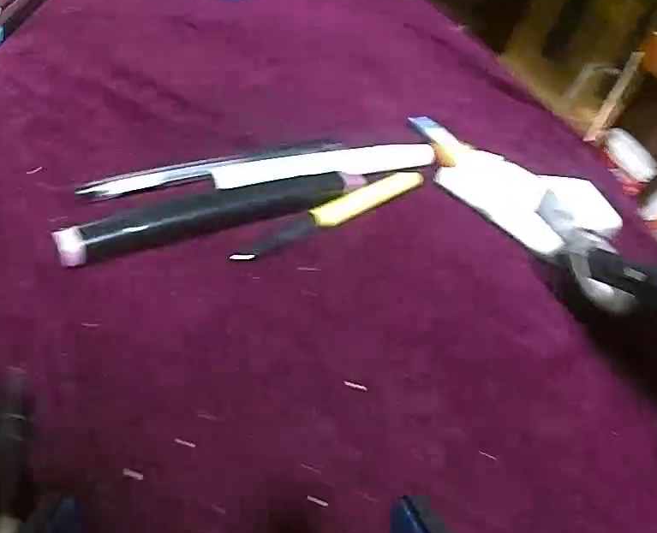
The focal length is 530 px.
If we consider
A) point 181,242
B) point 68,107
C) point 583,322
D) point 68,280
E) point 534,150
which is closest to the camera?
point 68,280

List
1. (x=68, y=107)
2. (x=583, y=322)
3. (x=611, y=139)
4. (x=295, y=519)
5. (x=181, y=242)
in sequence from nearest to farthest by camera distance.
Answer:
(x=295, y=519), (x=181, y=242), (x=68, y=107), (x=583, y=322), (x=611, y=139)

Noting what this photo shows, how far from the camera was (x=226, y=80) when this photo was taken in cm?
33.0

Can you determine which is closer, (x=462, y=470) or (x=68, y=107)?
(x=462, y=470)

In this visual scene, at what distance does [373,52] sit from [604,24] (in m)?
1.911

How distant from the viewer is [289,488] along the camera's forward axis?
0.535 ft

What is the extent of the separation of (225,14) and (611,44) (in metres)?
2.016

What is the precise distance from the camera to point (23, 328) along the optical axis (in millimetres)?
164

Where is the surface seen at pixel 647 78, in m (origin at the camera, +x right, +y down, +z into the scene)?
(1.599, -0.986, 2.152)

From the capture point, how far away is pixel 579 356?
0.898ft

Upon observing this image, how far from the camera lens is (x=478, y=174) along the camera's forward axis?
12.75 inches

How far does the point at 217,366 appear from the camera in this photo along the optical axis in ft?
0.606

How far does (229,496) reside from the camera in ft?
0.505

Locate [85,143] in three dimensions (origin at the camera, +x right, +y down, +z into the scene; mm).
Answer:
(-120, -67, 243)

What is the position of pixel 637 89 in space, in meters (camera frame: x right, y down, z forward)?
(1.558, -0.933, 2.201)

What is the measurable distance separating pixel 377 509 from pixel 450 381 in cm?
7.3

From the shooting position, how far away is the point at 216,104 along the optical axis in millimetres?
305

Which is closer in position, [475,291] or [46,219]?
[46,219]

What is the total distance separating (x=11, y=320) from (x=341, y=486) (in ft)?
0.437

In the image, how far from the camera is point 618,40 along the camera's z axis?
5.933 ft

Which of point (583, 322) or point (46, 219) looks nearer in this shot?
point (46, 219)

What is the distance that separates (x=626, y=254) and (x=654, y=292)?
16.2 centimetres

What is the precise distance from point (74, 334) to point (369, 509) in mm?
123
